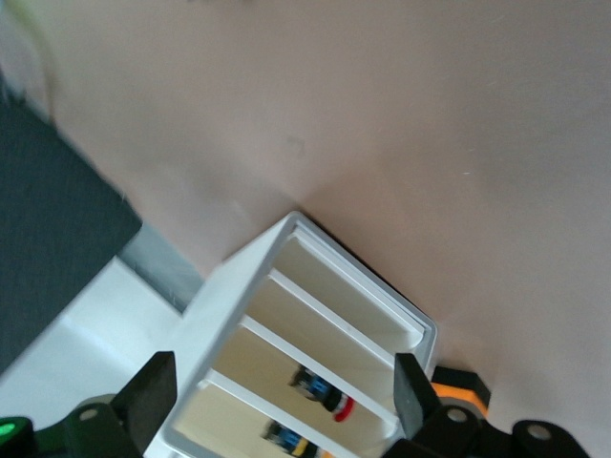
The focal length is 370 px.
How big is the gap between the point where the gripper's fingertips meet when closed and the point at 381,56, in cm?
24.1

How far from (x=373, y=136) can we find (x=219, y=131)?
0.198m

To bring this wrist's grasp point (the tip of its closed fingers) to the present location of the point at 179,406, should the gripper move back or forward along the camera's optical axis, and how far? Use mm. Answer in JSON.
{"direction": "forward", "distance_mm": 180}

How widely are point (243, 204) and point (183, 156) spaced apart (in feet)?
0.356

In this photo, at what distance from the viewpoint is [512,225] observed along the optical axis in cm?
34.6

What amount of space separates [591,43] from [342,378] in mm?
410

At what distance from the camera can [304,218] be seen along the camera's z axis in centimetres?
48.1

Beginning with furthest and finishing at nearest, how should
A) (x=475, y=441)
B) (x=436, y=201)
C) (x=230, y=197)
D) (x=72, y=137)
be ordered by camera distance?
(x=72, y=137)
(x=230, y=197)
(x=436, y=201)
(x=475, y=441)

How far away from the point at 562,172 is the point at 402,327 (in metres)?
0.339

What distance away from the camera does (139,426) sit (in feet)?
0.390

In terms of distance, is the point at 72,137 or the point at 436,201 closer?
the point at 436,201

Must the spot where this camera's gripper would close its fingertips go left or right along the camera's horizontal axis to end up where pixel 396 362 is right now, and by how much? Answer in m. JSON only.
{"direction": "right", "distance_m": 0.045}

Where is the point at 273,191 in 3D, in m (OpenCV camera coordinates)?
(-0.046, -0.055, 0.487)

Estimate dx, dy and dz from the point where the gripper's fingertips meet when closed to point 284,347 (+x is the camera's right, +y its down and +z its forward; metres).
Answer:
(-0.017, 0.068, 0.254)

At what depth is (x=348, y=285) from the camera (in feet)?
1.721

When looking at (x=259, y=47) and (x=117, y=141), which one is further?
(x=117, y=141)

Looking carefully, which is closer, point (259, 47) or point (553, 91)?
point (553, 91)

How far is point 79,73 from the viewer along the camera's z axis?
493mm

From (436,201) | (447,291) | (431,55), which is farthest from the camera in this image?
(447,291)

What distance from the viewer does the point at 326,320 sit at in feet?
1.546

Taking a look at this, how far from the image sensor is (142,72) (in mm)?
428

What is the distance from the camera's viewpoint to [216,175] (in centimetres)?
52.2

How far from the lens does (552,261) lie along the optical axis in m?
0.355

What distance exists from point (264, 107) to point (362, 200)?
146 millimetres

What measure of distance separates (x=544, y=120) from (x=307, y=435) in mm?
376

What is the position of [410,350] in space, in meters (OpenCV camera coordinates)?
(0.150, 0.174, 0.545)

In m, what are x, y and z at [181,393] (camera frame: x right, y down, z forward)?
(-0.120, 0.152, 0.348)
